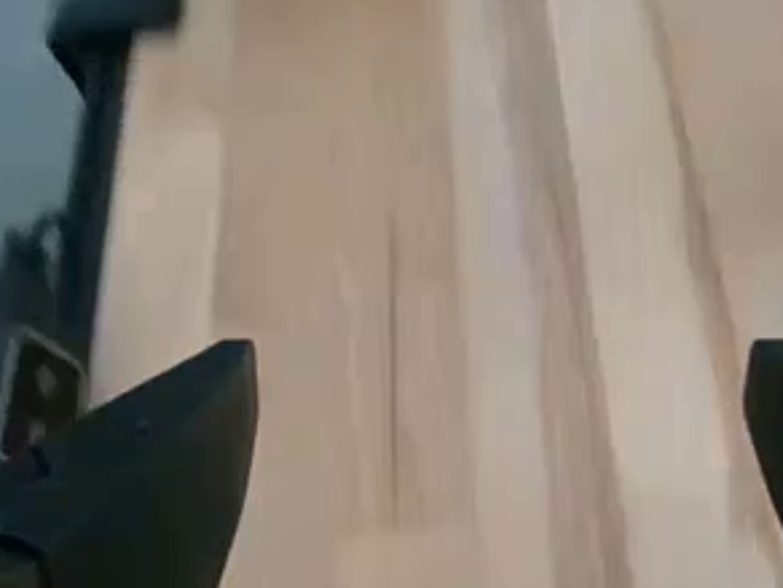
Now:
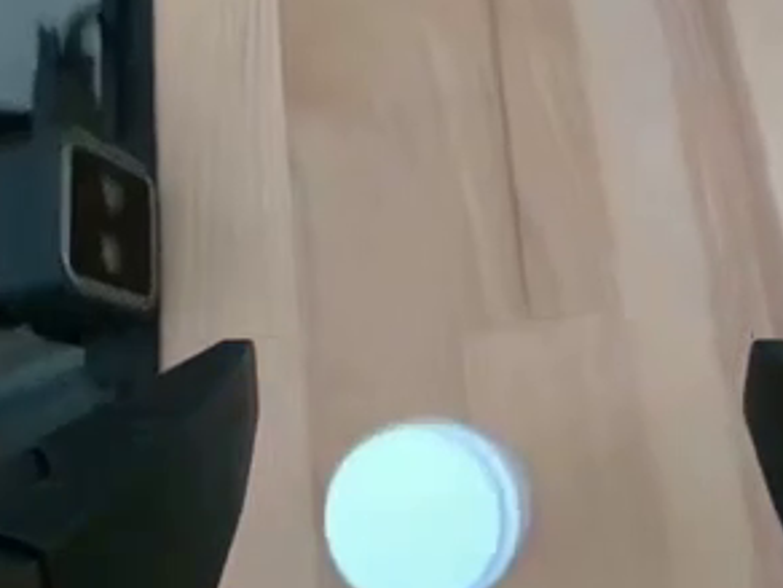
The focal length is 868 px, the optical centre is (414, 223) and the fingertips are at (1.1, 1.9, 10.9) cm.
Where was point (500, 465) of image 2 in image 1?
out of view
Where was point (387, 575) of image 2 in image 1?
out of view
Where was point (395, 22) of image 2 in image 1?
[313, 254]
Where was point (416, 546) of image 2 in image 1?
out of view
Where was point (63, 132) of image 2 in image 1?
[14, 326]
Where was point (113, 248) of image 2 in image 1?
[39, 430]
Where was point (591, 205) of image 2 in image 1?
[458, 431]
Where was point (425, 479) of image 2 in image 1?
out of view
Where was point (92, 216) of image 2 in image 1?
[27, 403]
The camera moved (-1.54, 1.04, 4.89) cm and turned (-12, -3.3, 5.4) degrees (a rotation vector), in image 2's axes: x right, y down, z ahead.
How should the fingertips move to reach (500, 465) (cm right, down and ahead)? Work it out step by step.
Same point in image 1: out of view, so can't triangulate
Estimated depth ≈ 17.5 cm
Right of the camera = (x − centre x) × depth / focal length = (500 − 414) × 17.5 / 868 = 1.7 cm
Down from the camera = (y − centre y) × depth / focal length = (465 − 223) × 17.5 / 868 = 4.9 cm
From the fingertips = (right, down, depth) − fingertips = (1.7, 4.9, 17.5) − (1.1, 1.9, 10.9) = (0.6, 3.0, 6.6) cm
Between the fingers? no
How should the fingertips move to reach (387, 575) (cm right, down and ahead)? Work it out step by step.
Same point in image 1: out of view, so can't triangulate
Estimated depth ≈ 16.7 cm
Right of the camera = (x − centre x) × depth / focal length = (387 − 414) × 16.7 / 868 = -0.5 cm
Down from the camera = (y − centre y) × depth / focal length = (575 − 223) × 16.7 / 868 = 6.8 cm
From the fingertips = (right, down, depth) − fingertips = (-0.5, 6.8, 16.7) − (1.1, 1.9, 10.9) = (-1.6, 4.9, 5.8) cm
Between the fingers? no
